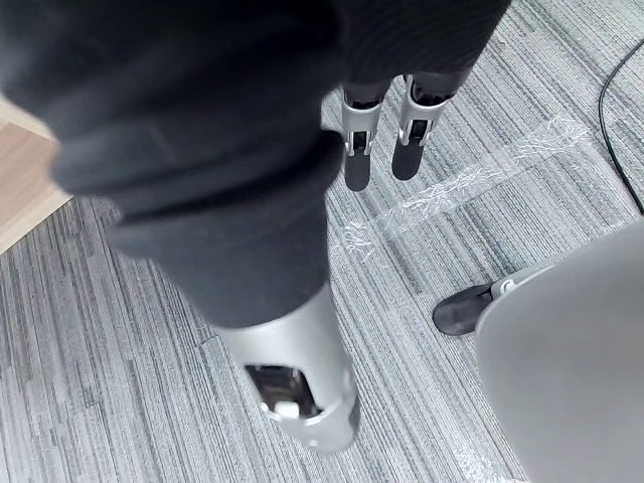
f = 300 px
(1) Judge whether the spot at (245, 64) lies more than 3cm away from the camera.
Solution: Yes
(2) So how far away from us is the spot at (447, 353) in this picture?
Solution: 52.2cm
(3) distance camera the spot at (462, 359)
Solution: 51.3cm
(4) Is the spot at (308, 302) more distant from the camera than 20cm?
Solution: No
